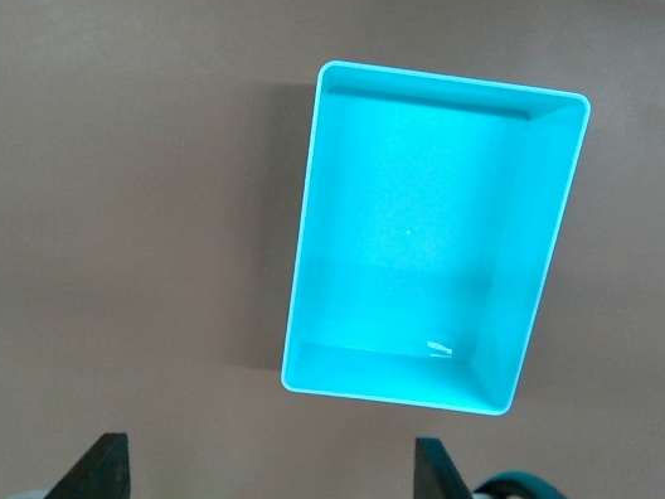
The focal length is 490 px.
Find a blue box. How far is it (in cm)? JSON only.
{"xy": [437, 182], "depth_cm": 54.4}
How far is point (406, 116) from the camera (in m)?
0.53
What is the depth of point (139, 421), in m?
0.64
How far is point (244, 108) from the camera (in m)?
0.53
